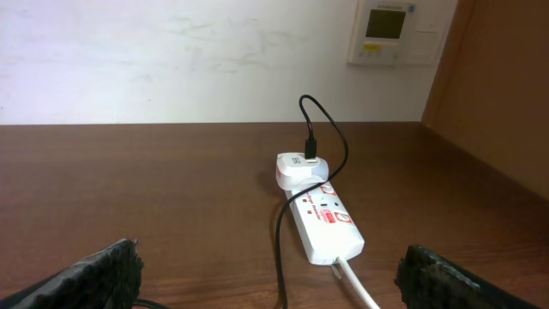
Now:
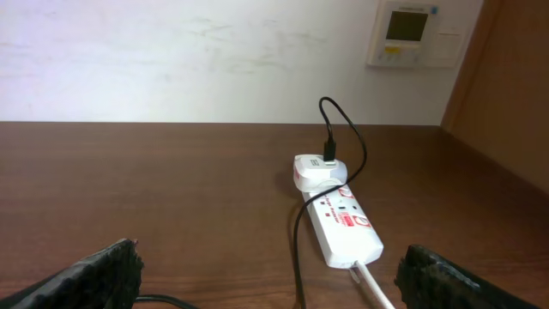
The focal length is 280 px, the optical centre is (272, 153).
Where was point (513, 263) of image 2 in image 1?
[488, 252]
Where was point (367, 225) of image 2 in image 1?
[349, 221]
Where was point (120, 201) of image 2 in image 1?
[99, 205]
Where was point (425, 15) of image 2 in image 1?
[403, 13]
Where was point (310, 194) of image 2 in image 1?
[293, 192]
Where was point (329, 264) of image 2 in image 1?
[312, 261]
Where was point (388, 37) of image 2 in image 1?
[367, 35]
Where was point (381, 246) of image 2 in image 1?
[362, 242]
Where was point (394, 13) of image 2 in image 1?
[372, 11]
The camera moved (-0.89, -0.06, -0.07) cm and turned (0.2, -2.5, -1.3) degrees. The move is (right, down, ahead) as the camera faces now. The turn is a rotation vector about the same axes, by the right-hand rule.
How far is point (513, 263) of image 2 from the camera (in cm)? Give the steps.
Match in image 1: (488, 252)
Lens distortion: small
Corrected for the turn = (488, 252) rotated by (-0.2, 2.5, 1.3) degrees = (506, 262)
Parallax in x = 506 - 513 = -7 px, too small to triangulate
Depth ≈ 32.5 cm
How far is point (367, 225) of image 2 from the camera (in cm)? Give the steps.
Match in image 1: (349, 221)
Lens distortion: small
Corrected for the turn = (349, 221) rotated by (-0.2, 2.5, 1.3) degrees = (361, 225)
Parallax in x = 361 - 367 = -6 px, too small to triangulate
Depth ≈ 32.8 cm
